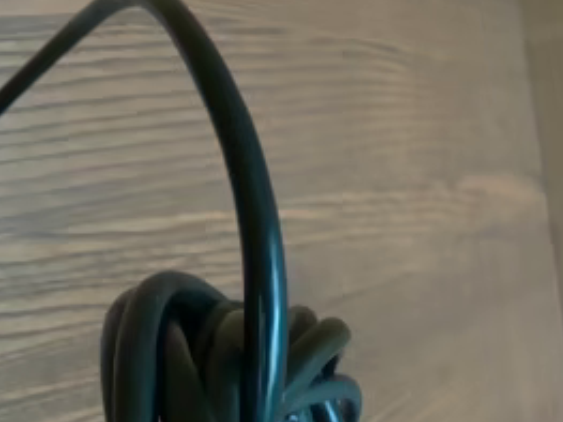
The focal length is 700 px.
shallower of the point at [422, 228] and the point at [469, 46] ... The point at [422, 228]
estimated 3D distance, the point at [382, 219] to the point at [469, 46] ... 274 mm
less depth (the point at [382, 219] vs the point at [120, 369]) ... The point at [120, 369]
